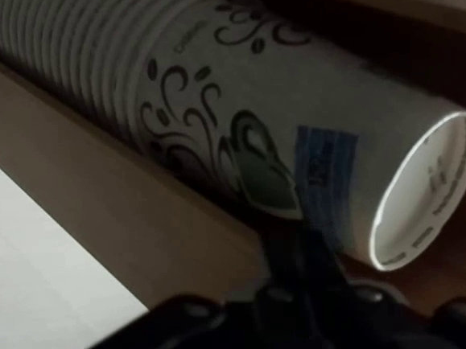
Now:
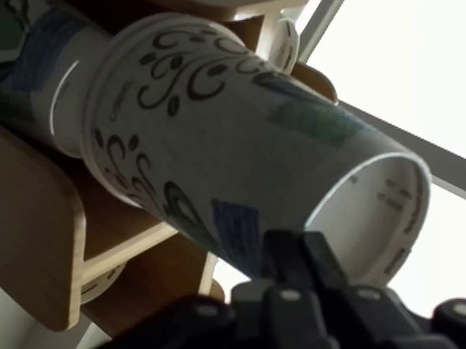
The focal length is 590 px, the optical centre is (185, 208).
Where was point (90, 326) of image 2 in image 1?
hidden
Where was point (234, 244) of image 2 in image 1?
moved
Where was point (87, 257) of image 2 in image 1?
out of view
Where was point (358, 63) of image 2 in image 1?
out of view
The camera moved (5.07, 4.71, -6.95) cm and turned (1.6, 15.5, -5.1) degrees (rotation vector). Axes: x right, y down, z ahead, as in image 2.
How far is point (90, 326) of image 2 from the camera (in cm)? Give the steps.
Same point in image 1: hidden, so can't triangulate
Depth by eye ≈ 103.1 cm
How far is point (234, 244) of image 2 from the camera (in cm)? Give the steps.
Same point in image 1: it moved, so can't triangulate
Depth by eye ≈ 18.2 cm
